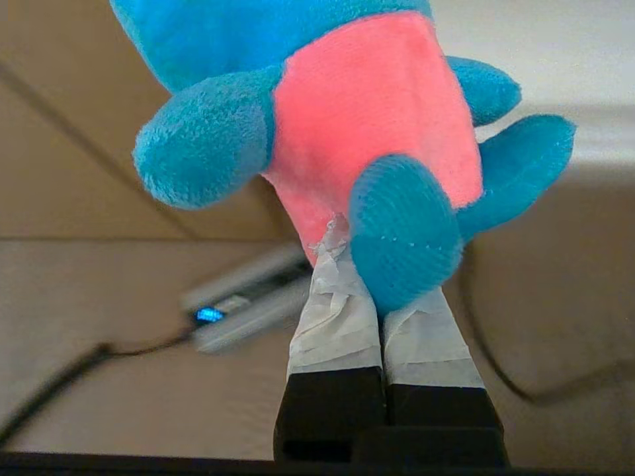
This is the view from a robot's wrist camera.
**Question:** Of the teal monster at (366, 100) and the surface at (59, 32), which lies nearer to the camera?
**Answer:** teal monster at (366, 100)

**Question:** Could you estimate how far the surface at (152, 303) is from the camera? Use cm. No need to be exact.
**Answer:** 76

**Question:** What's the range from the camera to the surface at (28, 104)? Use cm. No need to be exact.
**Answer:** 42

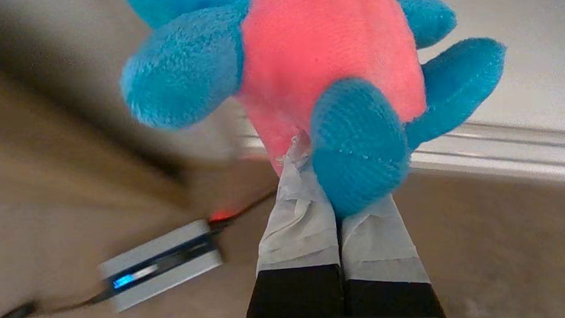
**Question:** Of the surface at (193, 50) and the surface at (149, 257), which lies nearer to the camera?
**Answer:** surface at (193, 50)

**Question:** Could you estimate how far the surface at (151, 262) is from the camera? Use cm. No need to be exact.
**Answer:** 73

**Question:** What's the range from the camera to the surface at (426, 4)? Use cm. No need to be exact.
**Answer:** 15

